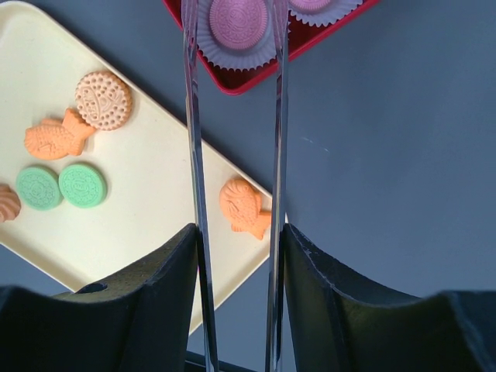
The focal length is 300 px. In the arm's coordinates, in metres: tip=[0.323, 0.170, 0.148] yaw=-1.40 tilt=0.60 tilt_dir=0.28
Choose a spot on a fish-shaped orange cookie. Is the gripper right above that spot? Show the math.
Fish-shaped orange cookie: pixel (240, 201)
Going straight down, the gripper lands at: (253, 170)
Offset right in the image ≈ -0.010 m
Offset up in the image ≈ -0.024 m
Image right, in the arm's axes = (cos(yaw), sin(yaw)) = (cos(-1.40), sin(-1.40)) = (0.170, -0.985)
Image up, in the arm's axes = (-sin(yaw), cos(yaw)) = (0.985, 0.170)
Move = offset right × image right + offset up × image up = -0.010 × (0.170, -0.985) + (-0.024) × (0.985, 0.170) = (-0.025, 0.006) m
Target = tip + move = (0.323, 0.170) + (-0.025, 0.006) = (0.298, 0.176) m
Length of the move = √((-0.025)² + 0.006²) = 0.026 m
Lined up (within 0.02 m)? 0.026 ≥ 0.02, so no
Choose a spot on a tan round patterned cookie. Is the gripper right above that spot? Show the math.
Tan round patterned cookie: pixel (104, 100)
Going straight down, the gripper lands at: (253, 170)
Offset right in the image ≈ -0.125 m
Offset up in the image ≈ 0.061 m
Image right, in the arm's axes = (cos(yaw), sin(yaw)) = (cos(-1.40), sin(-1.40)) = (0.170, -0.985)
Image up, in the arm's axes = (-sin(yaw), cos(yaw)) = (0.985, 0.170)
Move = offset right × image right + offset up × image up = -0.125 × (0.170, -0.985) + 0.061 × (0.985, 0.170) = (0.039, 0.133) m
Target = tip + move = (0.323, 0.170) + (0.039, 0.133) = (0.362, 0.303) m
Length of the move = √(0.039² + 0.133²) = 0.139 m
Lined up (within 0.02 m)? 0.139 ≥ 0.02, so no
